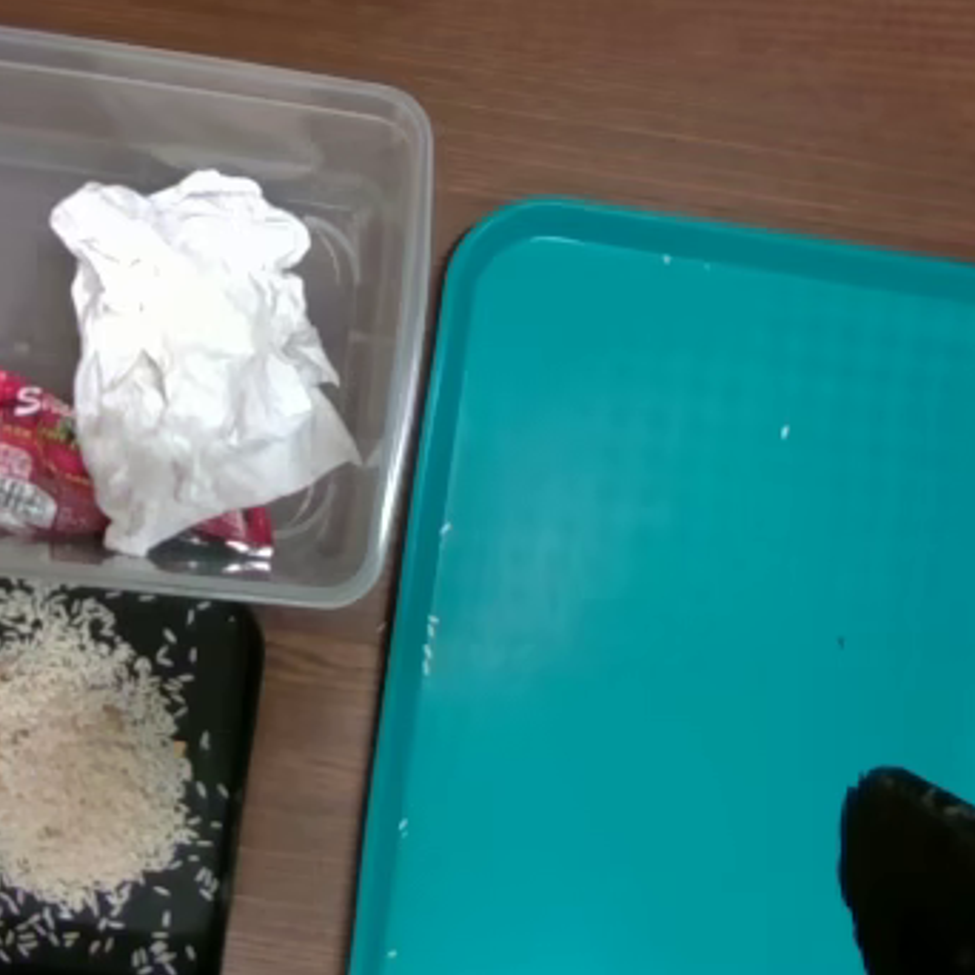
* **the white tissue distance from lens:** 377 millimetres
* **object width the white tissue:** 98 millimetres
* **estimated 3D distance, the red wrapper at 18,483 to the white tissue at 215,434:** 83 millimetres
